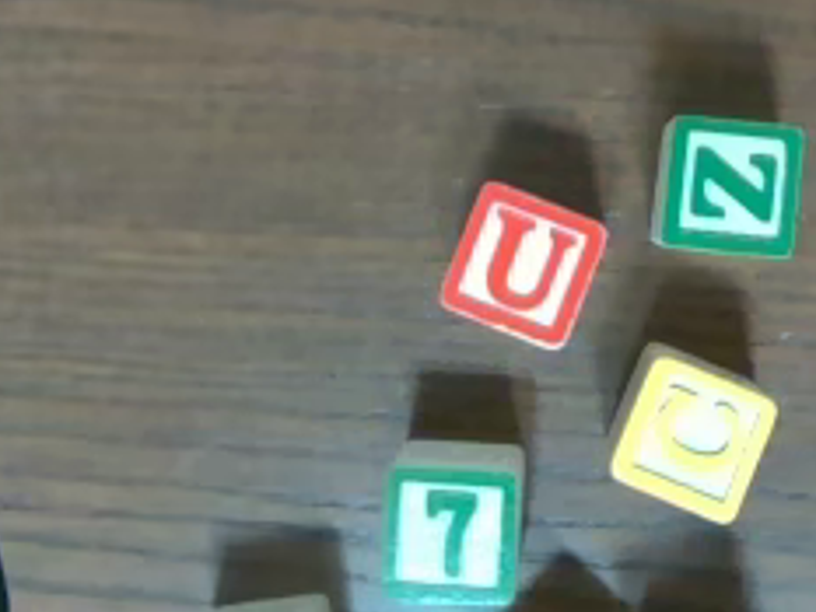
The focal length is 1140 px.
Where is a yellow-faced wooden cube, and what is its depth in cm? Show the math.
Pixel: (695, 421)
Opposite edges: (620, 405), (759, 463)
Apparent span = sqrt((759 - 620)**2 + (463 - 405)**2) = 151 px
Real span ~ 3.3 cm
Distance = focal length * real span / apparent span = 1140 * 3.3 / 151 = 24.9 cm
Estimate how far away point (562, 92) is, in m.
0.288
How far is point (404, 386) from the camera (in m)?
0.286
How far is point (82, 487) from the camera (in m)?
0.287
